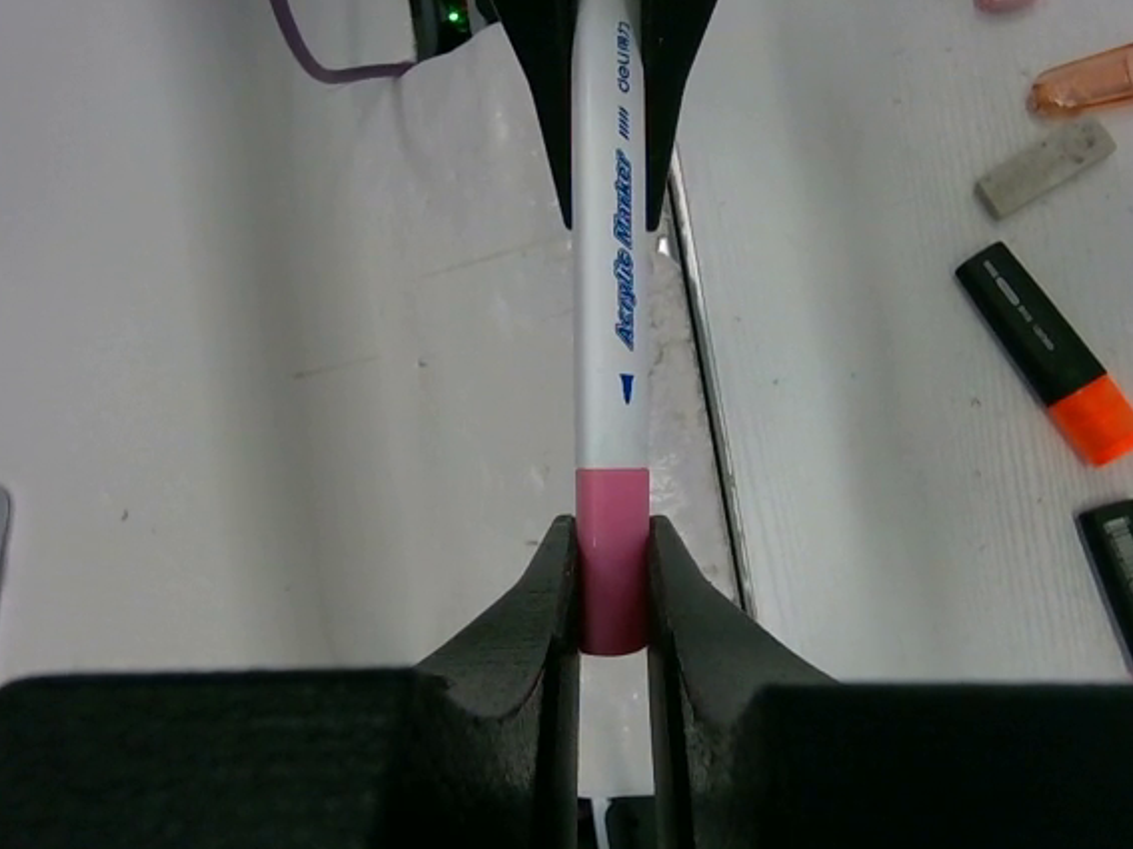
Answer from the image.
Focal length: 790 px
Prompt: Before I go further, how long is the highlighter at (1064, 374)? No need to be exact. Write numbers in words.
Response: one hundred three millimetres

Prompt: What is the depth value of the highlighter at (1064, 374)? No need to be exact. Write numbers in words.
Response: three hundred thirty millimetres

